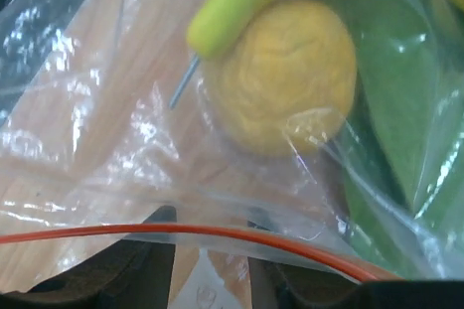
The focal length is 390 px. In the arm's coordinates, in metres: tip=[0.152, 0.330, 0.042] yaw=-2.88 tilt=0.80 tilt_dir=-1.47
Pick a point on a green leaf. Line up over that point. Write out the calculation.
Green leaf: pixel (449, 158)
Where the gripper would land: (202, 202)
Gap right in the picture ≈ 0.098 m
Gap up in the picture ≈ 0.021 m
Picture right, in the arm's axes = (cos(yaw), sin(yaw)) = (cos(-2.88), sin(-2.88)) = (-0.966, -0.259)
Picture up, in the arm's axes = (-sin(yaw), cos(yaw)) = (0.259, -0.966)
Move = gap right × picture right + gap up × picture up = 0.098 × (-0.966, -0.259) + 0.021 × (0.259, -0.966) = (-0.089, -0.046) m
Goal = tip + move = (0.152, 0.330) + (-0.089, -0.046) = (0.063, 0.284) m
Distance to move = √((-0.089)² + (-0.046)²) = 0.100 m
Lined up to begin with (within 0.02 m)? 0.100 ≥ 0.02, so no
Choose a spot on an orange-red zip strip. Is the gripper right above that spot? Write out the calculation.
Orange-red zip strip: pixel (33, 236)
Where the gripper would land: (202, 202)
Gap right in the picture ≈ -0.074 m
Gap up in the picture ≈ -0.013 m
Picture right, in the arm's axes = (cos(yaw), sin(yaw)) = (cos(-2.88), sin(-2.88)) = (-0.966, -0.259)
Picture up, in the arm's axes = (-sin(yaw), cos(yaw)) = (0.259, -0.966)
Move = gap right × picture right + gap up × picture up = -0.074 × (-0.966, -0.259) + (-0.013) × (0.259, -0.966) = (0.068, 0.032) m
Goal = tip + move = (0.152, 0.330) + (0.068, 0.032) = (0.220, 0.362) m
Distance to move = √(0.068² + 0.032²) = 0.075 m
Lined up (within 0.02 m)? 0.075 ≥ 0.02, so no
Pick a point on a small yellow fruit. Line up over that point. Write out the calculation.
Small yellow fruit: pixel (285, 78)
Where the gripper would land: (202, 202)
Gap right in the picture ≈ 0.026 m
Gap up in the picture ≈ 0.052 m
Picture right, in the arm's axes = (cos(yaw), sin(yaw)) = (cos(-2.88), sin(-2.88)) = (-0.966, -0.259)
Picture up, in the arm's axes = (-sin(yaw), cos(yaw)) = (0.259, -0.966)
Move = gap right × picture right + gap up × picture up = 0.026 × (-0.966, -0.259) + 0.052 × (0.259, -0.966) = (-0.012, -0.057) m
Goal = tip + move = (0.152, 0.330) + (-0.012, -0.057) = (0.140, 0.273) m
Distance to move = √((-0.012)² + (-0.057)²) = 0.058 m
Lined up to begin with (within 0.02 m)? 0.058 ≥ 0.02, so no
